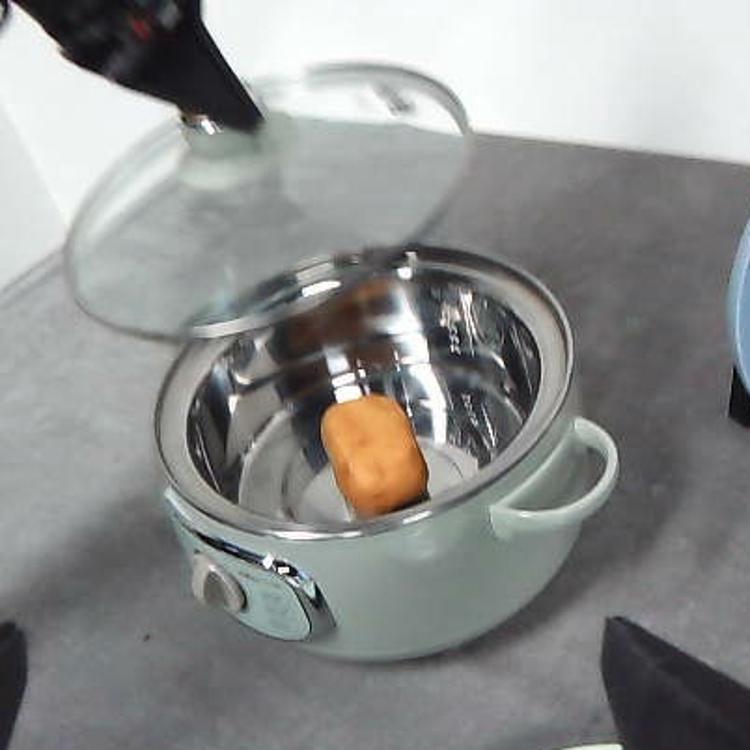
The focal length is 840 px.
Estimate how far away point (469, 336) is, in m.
0.512
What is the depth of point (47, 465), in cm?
69.4
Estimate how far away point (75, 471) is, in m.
0.681
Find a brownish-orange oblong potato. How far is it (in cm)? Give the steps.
Pixel: (366, 433)
Edge pixels: (333, 467), (414, 439)
Size in the image = √((414 − 333)² + (467 − 439)²) = 86 px
Actual size ≈ 5.0 cm
Distance from the camera = focal length × actual size / size in the image = 840 × 5.0 / 86 = 48.8 cm
